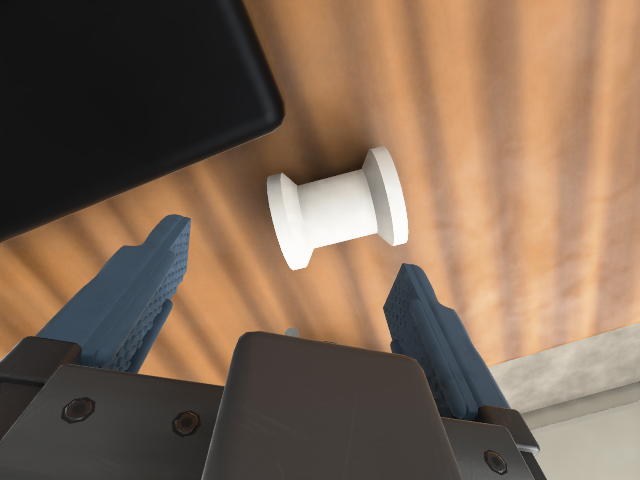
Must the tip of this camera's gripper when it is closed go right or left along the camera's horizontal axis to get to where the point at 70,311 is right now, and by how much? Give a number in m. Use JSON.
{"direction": "left", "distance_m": 0.051}

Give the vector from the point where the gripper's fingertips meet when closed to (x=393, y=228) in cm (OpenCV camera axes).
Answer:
(5.1, -1.8, 2.9)

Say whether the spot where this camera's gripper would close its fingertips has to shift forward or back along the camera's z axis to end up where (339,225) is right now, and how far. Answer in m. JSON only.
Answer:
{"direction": "forward", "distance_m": 0.036}

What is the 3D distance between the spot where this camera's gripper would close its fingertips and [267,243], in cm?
10.0

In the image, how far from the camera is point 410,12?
189mm

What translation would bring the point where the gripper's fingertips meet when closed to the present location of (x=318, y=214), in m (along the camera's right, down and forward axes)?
(0.011, -0.026, 0.034)

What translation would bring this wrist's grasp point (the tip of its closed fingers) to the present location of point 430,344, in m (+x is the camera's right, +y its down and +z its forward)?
(0.048, 0.023, -0.043)

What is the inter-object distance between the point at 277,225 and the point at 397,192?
2.58 inches

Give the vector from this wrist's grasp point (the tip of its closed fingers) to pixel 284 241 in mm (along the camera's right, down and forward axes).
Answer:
(-8, -11, 28)

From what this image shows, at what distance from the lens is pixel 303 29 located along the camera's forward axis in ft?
0.623

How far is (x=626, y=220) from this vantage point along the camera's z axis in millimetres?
262

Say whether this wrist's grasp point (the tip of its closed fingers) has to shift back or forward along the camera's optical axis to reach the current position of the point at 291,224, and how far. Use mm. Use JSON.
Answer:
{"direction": "forward", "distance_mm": 27}

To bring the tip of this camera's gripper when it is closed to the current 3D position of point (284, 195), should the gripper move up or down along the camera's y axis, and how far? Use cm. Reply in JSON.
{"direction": "up", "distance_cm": 3.6}

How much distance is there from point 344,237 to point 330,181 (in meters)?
0.034

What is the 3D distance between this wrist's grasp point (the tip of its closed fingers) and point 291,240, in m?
0.031

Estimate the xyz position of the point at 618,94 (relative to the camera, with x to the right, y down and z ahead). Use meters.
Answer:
(0.189, -0.092, 0.217)

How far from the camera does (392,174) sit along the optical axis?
18.0cm

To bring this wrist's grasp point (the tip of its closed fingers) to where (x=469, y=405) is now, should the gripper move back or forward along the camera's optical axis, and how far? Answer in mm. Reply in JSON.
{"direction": "back", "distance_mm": 64}

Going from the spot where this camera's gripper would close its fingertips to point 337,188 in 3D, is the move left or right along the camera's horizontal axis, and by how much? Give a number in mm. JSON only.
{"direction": "right", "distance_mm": 21}
